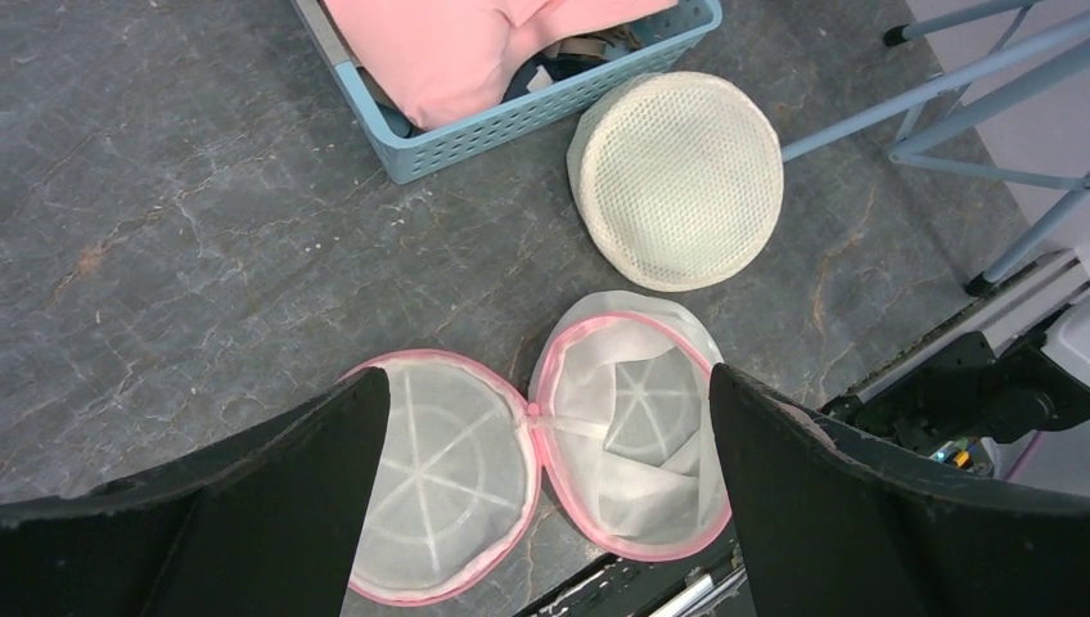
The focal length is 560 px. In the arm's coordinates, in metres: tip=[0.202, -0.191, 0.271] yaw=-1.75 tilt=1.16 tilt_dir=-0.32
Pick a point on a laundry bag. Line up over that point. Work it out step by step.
Laundry bag: pixel (675, 166)
Going straight down, the gripper lands at: (443, 426)
Offset right in the picture: about 0.157 m
Offset up in the picture: about 0.188 m
Picture right, in the arm's axes = (cos(yaw), sin(yaw)) = (cos(-1.75), sin(-1.75)) = (-0.178, -0.984)
Picture up, in the arm's axes = (-sin(yaw), cos(yaw)) = (0.984, -0.178)
Move = offset right * picture right + offset up * picture up = 0.157 * (-0.178, -0.984) + 0.188 * (0.984, -0.178) = (0.157, -0.188) m
Goal = tip + move = (0.202, -0.191) + (0.157, -0.188) = (0.359, -0.379) m
Length of the move = sqrt(0.157^2 + (-0.188)^2) = 0.245 m
Lined up to begin with (within 0.02 m)? 0.245 >= 0.02, so no
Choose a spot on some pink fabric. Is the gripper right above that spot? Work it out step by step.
Pink fabric: pixel (444, 50)
Going straight down, the gripper lands at: (443, 426)
Offset right in the picture: about -0.018 m
Offset up in the picture: about 0.243 m
Picture right, in the arm's axes = (cos(yaw), sin(yaw)) = (cos(-1.75), sin(-1.75)) = (-0.178, -0.984)
Picture up, in the arm's axes = (-sin(yaw), cos(yaw)) = (0.984, -0.178)
Move = offset right * picture right + offset up * picture up = -0.018 * (-0.178, -0.984) + 0.243 * (0.984, -0.178) = (0.242, -0.026) m
Goal = tip + move = (0.202, -0.191) + (0.242, -0.026) = (0.444, -0.217) m
Length of the move = sqrt(0.242^2 + (-0.026)^2) = 0.243 m
Lined up (within 0.02 m)? 0.243 >= 0.02, so no
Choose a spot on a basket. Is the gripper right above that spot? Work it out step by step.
Basket: pixel (410, 161)
Going straight down, the gripper lands at: (443, 426)
Offset right in the picture: about -0.034 m
Offset up in the picture: about 0.173 m
Picture right, in the arm's axes = (cos(yaw), sin(yaw)) = (cos(-1.75), sin(-1.75)) = (-0.178, -0.984)
Picture up, in the arm's axes = (-sin(yaw), cos(yaw)) = (0.984, -0.178)
Move = offset right * picture right + offset up * picture up = -0.034 * (-0.178, -0.984) + 0.173 * (0.984, -0.178) = (0.176, 0.003) m
Goal = tip + move = (0.202, -0.191) + (0.176, 0.003) = (0.378, -0.188) m
Length of the move = sqrt(0.176^2 + 0.003^2) = 0.176 m
Lined up (within 0.02 m)? 0.176 >= 0.02, so no
